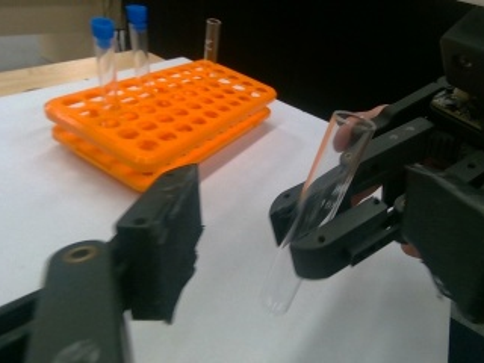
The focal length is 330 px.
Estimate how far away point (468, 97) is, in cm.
15.7
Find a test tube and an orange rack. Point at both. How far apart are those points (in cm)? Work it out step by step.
Test tube: pixel (350, 127), depth ~ 10.5 cm
Orange rack: pixel (179, 114), depth ~ 33.8 cm
Offset across the image ~ 12.9 cm
Depth offset = 33.8 - 10.5 = 23.3 cm
Straight-line distance = sqrt(offset across the image**2 + depth offset**2) = sqrt(12.9**2 + 23.3**2) = 26.6 cm
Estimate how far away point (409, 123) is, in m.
0.162
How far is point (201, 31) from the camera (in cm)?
127.7
